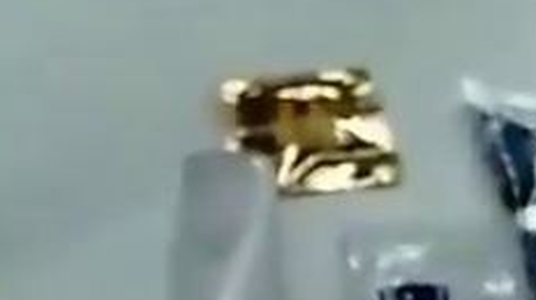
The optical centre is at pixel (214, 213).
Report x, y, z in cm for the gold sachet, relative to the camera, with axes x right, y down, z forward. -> (2.5, -3.4, 18.3)
